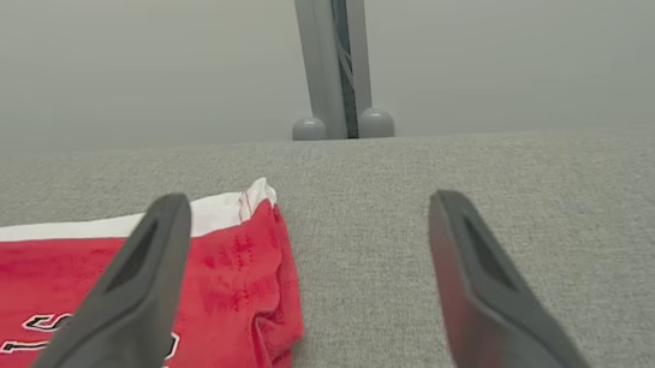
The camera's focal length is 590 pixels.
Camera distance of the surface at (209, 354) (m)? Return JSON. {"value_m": 0.191}
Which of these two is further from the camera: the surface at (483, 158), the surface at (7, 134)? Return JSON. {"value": "surface at (7, 134)"}
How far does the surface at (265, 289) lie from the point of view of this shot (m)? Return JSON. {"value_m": 0.218}
